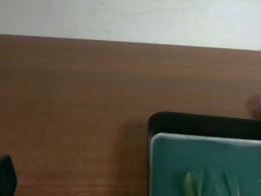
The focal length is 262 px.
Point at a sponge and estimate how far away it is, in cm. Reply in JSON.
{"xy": [214, 191], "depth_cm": 27.3}
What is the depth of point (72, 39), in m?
0.609
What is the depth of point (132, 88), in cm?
45.2
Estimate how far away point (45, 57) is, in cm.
52.3
